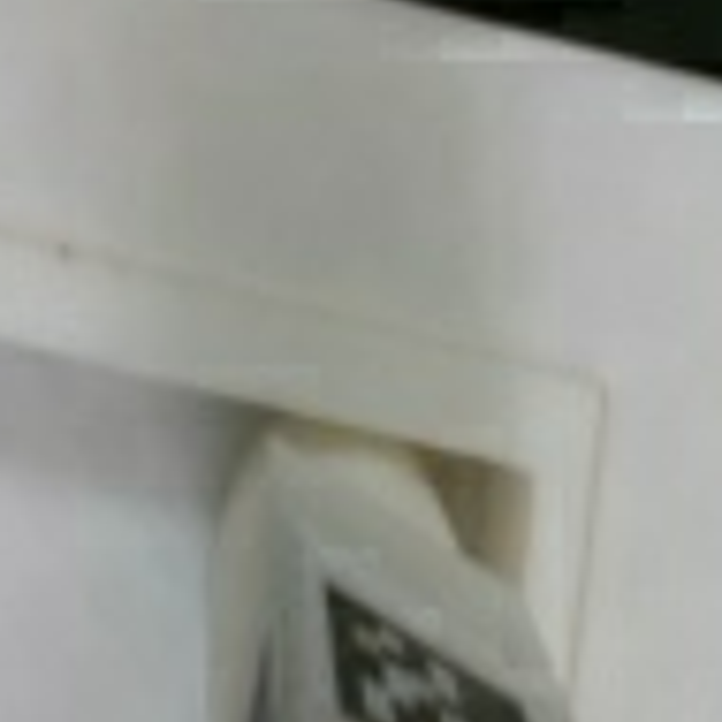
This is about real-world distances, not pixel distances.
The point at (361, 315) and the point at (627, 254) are 1.2 inches apart.
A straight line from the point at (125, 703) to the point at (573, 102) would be 3.0 inches long.
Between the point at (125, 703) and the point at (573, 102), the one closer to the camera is the point at (573, 102).
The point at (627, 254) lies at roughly 5.5 inches from the camera.
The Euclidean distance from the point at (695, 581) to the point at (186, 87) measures 2.7 inches.
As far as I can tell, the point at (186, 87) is 5.2 inches from the camera.
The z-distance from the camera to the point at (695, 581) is 5.7 inches.
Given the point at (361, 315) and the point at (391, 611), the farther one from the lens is the point at (361, 315).
